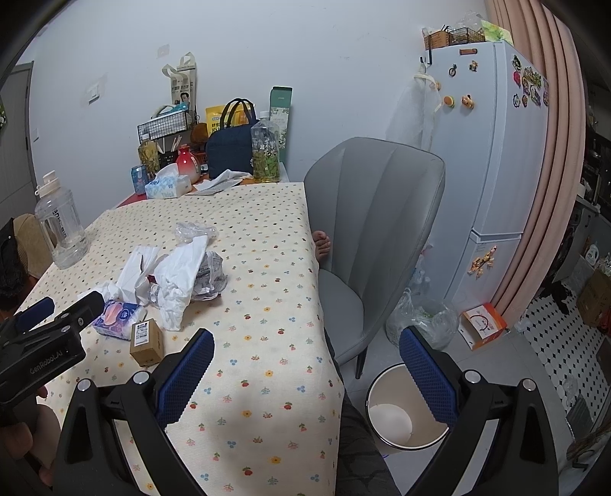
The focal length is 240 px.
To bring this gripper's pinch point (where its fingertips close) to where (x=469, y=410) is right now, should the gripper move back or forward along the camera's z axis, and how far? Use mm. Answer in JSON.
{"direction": "back", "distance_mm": 83}

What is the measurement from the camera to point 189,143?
2.877ft

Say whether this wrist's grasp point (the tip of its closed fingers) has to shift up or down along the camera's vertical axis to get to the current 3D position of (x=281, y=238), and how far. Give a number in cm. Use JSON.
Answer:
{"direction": "up", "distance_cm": 7.8}

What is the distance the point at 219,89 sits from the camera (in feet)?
2.67

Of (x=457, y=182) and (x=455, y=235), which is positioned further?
(x=455, y=235)

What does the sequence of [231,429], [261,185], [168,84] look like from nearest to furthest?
[231,429] → [261,185] → [168,84]

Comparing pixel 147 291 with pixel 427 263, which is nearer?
pixel 147 291

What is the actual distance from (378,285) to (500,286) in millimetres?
1066

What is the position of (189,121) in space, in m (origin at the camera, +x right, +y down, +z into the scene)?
(-0.507, -0.614, 0.801)

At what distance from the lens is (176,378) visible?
0.227 feet

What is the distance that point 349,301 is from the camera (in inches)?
27.54

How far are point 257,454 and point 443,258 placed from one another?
115.8cm

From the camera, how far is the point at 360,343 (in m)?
0.58

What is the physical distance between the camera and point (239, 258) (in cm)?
36.7

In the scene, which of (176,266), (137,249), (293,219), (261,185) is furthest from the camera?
(261,185)

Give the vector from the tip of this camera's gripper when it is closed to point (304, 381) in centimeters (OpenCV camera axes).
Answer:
(-0.2, 7.7, 7.4)

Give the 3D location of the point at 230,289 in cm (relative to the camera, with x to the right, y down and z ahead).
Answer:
(-10.2, 3.8, 30.6)

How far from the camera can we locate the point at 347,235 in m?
0.73

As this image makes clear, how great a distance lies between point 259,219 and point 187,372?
0.43m

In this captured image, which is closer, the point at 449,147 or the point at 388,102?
the point at 449,147

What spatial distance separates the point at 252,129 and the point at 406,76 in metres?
0.89

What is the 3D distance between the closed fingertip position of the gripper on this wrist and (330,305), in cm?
56.9

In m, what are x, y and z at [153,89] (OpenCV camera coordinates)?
(-0.716, -0.815, 0.700)

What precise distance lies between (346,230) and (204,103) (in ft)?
2.91

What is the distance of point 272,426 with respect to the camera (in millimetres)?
163

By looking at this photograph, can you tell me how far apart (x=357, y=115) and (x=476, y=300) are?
115.7 centimetres

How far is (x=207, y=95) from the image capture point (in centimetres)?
81.9
